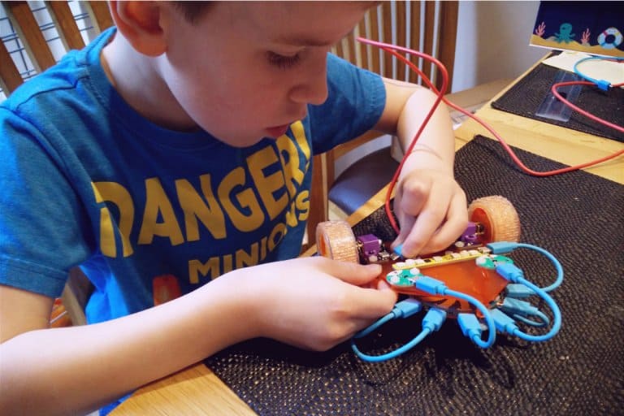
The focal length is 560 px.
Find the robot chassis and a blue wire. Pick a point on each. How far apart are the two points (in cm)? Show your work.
Robot chassis: pixel (457, 279), depth ~ 42.1 cm
Blue wire: pixel (392, 353), depth ~ 39.6 cm
Gap across the image ~ 7.2 cm
Depth gap = 42.1 - 39.6 = 2.5 cm
Total distance = sqrt(gap across the image**2 + depth gap**2) = sqrt(7.2**2 + 2.5**2) = 7.6 cm
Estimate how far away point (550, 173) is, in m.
0.580
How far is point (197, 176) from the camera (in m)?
0.532
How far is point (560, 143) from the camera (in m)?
0.628
